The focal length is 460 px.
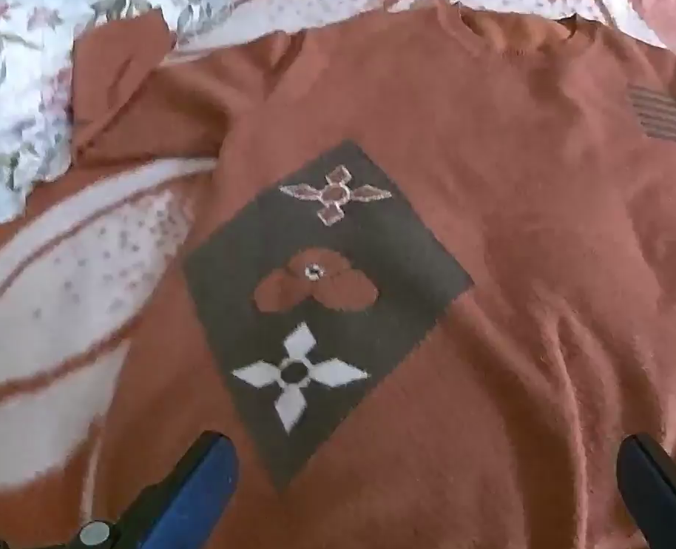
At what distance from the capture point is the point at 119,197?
357 mm

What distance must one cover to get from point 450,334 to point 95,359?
0.701ft

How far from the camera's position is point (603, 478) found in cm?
16.1

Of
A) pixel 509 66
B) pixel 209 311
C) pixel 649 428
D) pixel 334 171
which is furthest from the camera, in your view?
pixel 509 66

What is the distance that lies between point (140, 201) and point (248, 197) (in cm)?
11.0

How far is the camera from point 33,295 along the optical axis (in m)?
0.299

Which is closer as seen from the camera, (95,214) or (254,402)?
(254,402)

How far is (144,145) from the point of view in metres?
0.392

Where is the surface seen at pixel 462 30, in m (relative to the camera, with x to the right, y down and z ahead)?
(0.118, -0.256, 0.414)

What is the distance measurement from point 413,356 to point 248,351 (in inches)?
3.42

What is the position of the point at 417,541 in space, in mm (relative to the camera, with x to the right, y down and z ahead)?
(29, 109, 162)

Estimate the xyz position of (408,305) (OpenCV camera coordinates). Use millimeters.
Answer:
(37, 17, 238)

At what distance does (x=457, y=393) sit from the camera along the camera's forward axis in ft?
0.660

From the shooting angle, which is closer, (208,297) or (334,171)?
(208,297)

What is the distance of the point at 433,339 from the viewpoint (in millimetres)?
223

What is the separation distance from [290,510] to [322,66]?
0.382m

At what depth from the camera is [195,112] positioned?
39.6 centimetres

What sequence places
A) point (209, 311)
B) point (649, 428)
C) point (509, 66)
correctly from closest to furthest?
point (649, 428) → point (209, 311) → point (509, 66)

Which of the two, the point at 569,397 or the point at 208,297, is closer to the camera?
the point at 569,397

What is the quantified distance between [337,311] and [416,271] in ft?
0.164

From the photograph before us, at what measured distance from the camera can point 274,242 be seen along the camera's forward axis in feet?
0.923

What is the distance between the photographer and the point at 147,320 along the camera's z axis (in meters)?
0.262
